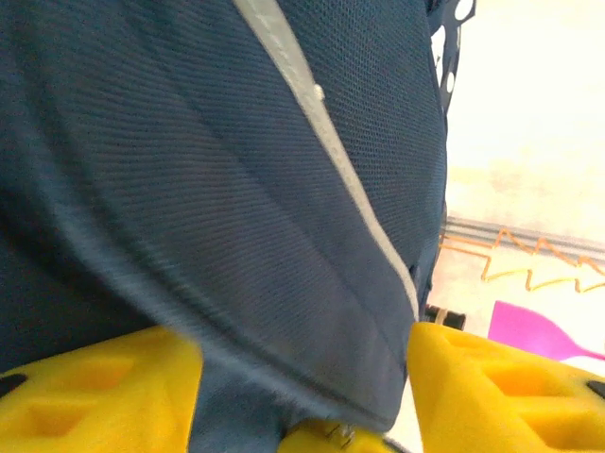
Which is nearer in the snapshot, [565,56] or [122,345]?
[122,345]

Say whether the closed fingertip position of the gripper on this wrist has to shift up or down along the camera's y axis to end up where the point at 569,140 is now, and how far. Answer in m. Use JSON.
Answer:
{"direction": "up", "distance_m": 0.155}

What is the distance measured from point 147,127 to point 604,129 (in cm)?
63.3

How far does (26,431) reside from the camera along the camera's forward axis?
5.6 centimetres

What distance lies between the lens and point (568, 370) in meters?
0.07

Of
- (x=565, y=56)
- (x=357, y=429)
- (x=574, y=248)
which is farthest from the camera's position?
(x=574, y=248)

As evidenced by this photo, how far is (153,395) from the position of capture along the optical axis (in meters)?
0.07

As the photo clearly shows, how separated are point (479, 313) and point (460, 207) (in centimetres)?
30.3

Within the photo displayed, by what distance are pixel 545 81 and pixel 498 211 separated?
0.33m

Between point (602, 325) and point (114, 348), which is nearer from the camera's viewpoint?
point (114, 348)

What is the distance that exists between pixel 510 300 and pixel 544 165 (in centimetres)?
23.2

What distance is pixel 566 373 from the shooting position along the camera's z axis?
6.6cm

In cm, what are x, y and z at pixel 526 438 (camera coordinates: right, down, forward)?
(3.1, 2.9, 5.0)

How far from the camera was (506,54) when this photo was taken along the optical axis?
0.48 meters

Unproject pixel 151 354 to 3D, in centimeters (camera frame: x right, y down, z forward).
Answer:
(-2.9, 2.6, 7.2)

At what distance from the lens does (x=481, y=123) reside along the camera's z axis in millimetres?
589

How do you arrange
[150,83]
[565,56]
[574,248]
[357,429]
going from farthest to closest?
[574,248] → [565,56] → [357,429] → [150,83]

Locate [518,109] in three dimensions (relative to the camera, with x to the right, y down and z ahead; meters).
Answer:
(0.318, -0.170, 0.536)

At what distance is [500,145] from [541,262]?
0.20 meters

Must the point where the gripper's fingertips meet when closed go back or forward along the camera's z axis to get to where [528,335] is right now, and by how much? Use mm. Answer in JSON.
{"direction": "forward", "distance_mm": 428}

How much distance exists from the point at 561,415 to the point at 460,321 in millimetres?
566

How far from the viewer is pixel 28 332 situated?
0.223 feet

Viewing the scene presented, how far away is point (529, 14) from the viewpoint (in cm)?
42.5

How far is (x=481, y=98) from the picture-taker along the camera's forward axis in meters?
0.55

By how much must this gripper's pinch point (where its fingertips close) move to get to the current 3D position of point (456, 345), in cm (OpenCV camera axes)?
(3.2, -0.4, -1.7)

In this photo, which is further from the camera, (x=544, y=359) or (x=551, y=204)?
(x=551, y=204)

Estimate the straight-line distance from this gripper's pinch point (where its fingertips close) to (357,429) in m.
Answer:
0.07
